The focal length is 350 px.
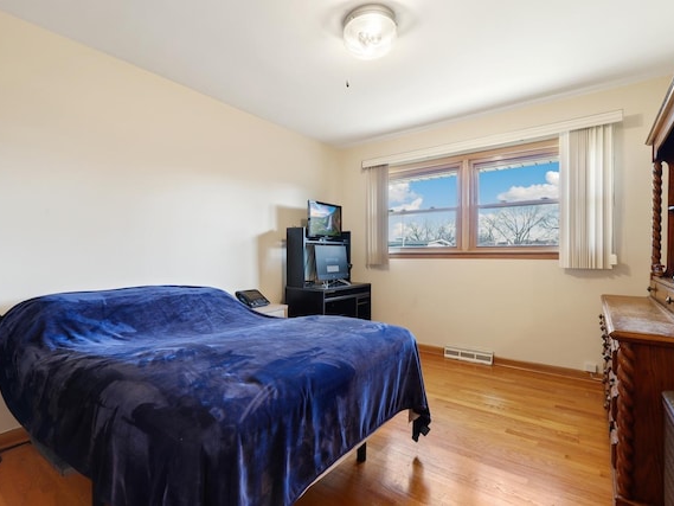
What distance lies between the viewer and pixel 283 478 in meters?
1.13

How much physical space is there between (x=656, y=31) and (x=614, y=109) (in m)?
0.80

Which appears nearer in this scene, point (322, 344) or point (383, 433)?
point (322, 344)

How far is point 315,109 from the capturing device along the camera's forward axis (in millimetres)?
3457

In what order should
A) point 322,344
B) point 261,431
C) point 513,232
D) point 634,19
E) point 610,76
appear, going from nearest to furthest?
point 261,431, point 322,344, point 634,19, point 610,76, point 513,232

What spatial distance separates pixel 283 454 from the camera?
115cm

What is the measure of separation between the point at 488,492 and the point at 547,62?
9.34 ft

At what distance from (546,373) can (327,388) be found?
2.82 meters

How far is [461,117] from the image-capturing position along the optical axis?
371 cm

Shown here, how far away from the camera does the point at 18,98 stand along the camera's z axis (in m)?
2.07

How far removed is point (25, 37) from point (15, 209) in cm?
107

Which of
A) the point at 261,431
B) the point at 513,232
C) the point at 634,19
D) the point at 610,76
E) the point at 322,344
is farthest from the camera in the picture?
the point at 513,232

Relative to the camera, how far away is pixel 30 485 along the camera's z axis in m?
1.67

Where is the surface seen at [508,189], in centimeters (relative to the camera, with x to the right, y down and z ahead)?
(176, -66, 365)

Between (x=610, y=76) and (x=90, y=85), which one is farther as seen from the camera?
(x=610, y=76)

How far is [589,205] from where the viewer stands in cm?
307

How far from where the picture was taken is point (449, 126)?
3.86 metres

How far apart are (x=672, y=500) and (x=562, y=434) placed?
1.05 metres

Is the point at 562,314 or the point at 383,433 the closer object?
the point at 383,433

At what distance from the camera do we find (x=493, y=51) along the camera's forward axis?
2480 millimetres

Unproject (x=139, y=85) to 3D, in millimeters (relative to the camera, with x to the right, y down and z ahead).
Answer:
(-1553, -1308, 2668)

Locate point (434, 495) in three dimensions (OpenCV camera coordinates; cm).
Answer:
(45, 113, 164)

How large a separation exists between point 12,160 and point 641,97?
4590 mm
